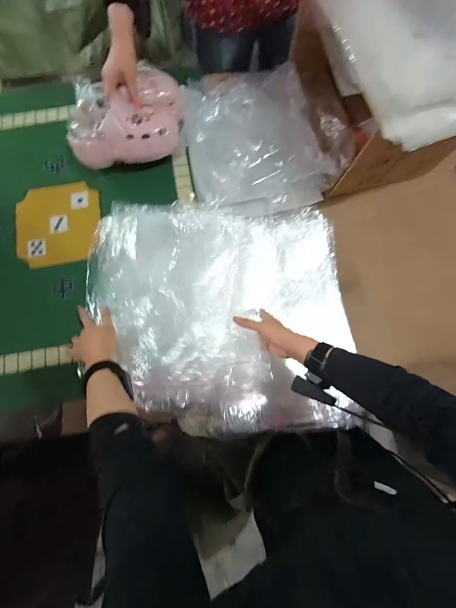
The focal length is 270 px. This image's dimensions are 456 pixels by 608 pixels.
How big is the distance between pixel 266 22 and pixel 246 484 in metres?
1.168

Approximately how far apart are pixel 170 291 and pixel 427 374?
648mm

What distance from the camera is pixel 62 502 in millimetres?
689

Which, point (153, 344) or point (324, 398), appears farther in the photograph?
point (153, 344)

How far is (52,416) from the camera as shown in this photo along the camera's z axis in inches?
23.71

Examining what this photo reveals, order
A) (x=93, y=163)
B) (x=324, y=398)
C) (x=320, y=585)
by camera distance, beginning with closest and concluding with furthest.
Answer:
(x=324, y=398), (x=320, y=585), (x=93, y=163)

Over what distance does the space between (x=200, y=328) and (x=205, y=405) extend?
159 mm

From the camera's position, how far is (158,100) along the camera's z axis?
2.126 feet

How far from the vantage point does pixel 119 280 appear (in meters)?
0.622

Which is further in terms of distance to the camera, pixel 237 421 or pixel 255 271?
pixel 255 271

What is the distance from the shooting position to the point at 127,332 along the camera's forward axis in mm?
591

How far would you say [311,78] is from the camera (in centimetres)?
69.0

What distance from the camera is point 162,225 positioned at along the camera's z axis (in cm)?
62.8

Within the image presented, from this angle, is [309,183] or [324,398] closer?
[324,398]

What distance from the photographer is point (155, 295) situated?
2.016ft

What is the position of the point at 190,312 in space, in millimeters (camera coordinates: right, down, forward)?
(-81, 19, 593)

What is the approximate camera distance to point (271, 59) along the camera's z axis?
2.836 feet

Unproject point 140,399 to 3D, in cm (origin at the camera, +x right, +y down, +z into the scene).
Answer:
(-18.3, 19.9, 56.8)

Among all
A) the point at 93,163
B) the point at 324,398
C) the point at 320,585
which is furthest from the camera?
the point at 93,163

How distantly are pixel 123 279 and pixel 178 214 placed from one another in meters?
0.196

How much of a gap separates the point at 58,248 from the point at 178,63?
61.2 cm

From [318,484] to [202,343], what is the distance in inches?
15.08

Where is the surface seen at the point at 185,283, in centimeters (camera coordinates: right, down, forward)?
(-9.6, -4.6, 61.2)
